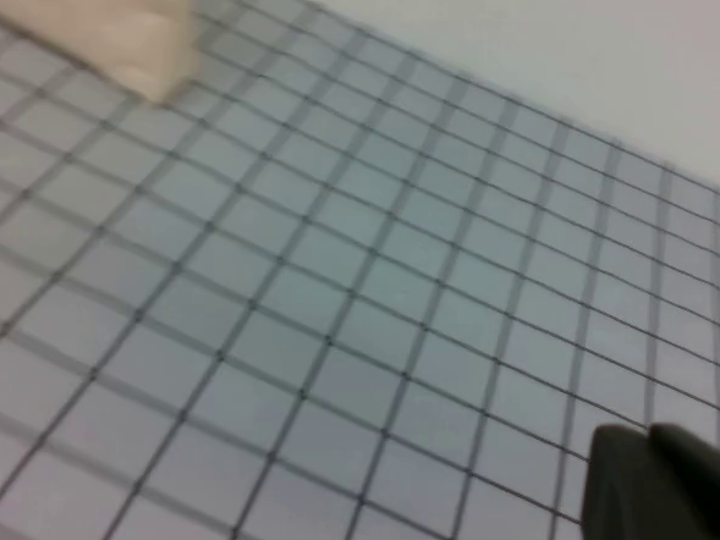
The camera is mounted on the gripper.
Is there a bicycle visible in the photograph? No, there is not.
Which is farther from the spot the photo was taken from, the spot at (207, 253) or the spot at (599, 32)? The spot at (599, 32)
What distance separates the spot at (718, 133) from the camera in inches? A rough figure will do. Approx. 25in
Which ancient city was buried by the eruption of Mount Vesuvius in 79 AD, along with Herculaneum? The city of Pompeii was buried by that eruption.
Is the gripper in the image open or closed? It cannot be determined with certainty, as only a dark, blurred part is visible in the lower right corner.
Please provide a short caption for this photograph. Blurry view of a grid-patterned surface
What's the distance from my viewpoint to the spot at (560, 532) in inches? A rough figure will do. Approx. 16in
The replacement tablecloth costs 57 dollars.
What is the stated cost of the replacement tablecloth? 57 dollars
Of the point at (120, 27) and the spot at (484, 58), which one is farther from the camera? The spot at (484, 58)
